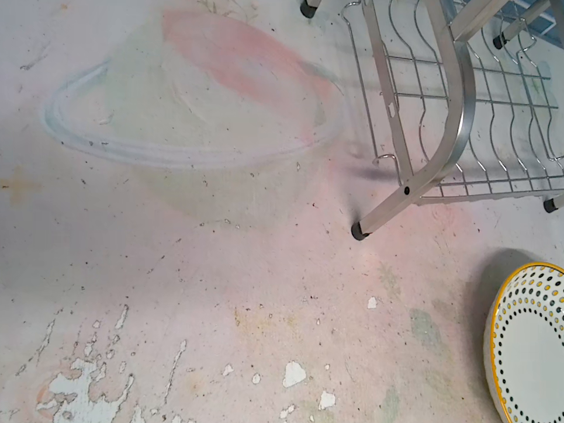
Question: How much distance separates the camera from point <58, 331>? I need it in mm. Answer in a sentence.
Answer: The camera's distance to point <58, 331> comes out to 251 mm.

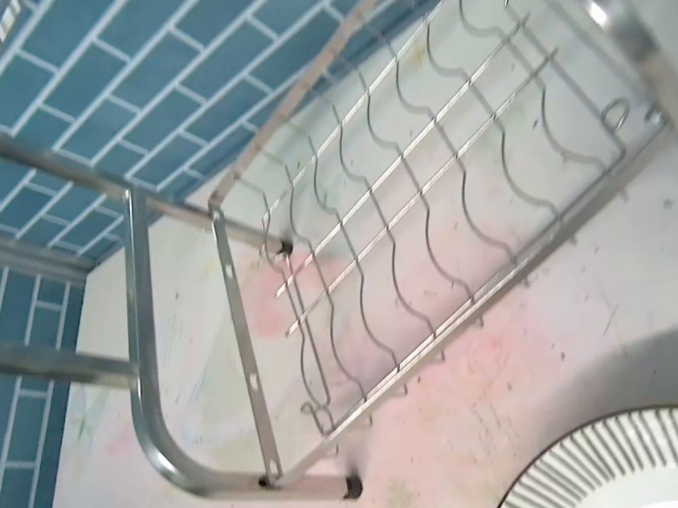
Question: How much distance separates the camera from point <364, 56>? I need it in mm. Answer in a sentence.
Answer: The camera's distance to point <364, 56> comes out to 561 mm.

